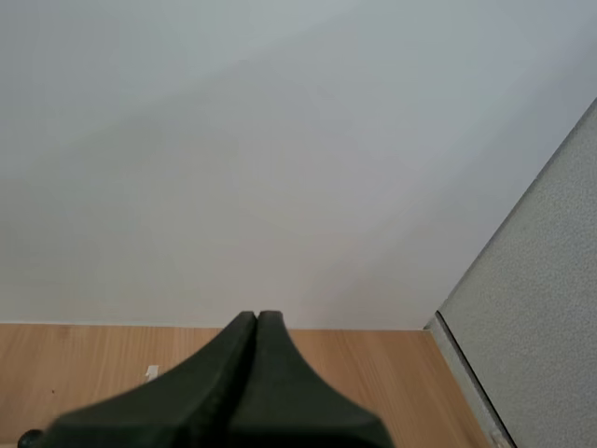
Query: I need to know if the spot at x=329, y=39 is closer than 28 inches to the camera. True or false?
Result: true
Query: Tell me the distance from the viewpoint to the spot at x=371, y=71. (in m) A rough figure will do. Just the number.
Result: 0.32
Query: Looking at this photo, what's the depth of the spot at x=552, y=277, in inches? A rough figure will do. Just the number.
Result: 16
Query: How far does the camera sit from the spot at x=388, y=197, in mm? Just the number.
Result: 417
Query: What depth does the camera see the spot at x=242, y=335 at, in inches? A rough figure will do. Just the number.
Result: 4
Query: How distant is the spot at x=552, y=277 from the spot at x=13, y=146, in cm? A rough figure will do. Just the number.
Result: 56
